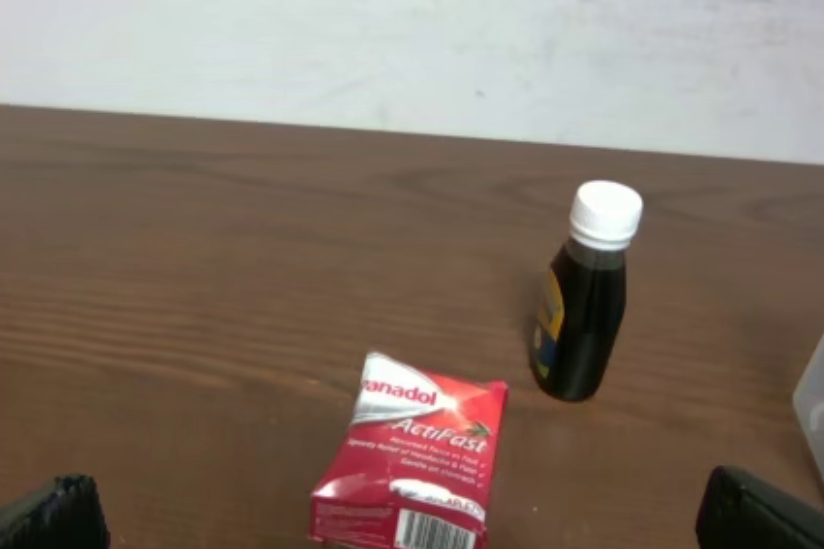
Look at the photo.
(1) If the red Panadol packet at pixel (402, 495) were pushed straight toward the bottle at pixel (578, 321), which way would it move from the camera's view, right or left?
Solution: Right.
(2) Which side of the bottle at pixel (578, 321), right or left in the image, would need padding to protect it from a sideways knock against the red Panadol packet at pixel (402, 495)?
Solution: Left.
